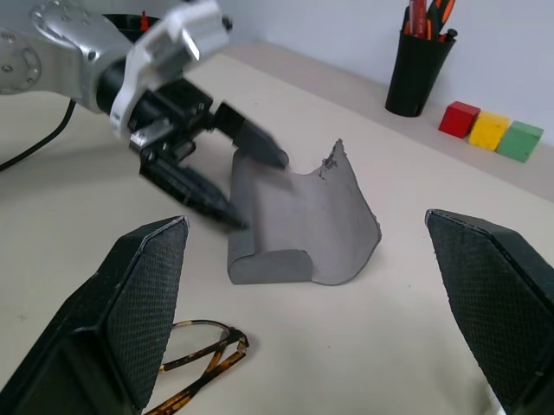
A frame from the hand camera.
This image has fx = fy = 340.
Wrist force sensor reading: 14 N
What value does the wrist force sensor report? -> 14 N
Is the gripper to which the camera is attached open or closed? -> The gripper is open, with its two fingers held apart.
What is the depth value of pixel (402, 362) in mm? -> The depth of pixel (402, 362) is 199 mm.
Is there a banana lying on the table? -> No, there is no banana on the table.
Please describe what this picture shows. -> The picture shows a pale tabletop viewed between two dark gripper fingers, with another robotic gripper near a grey, partly folded piece of material, a pair of tortoiseshell-patterned glasses, a black cup of writing implements or tools, and red, yellow and green blocks.
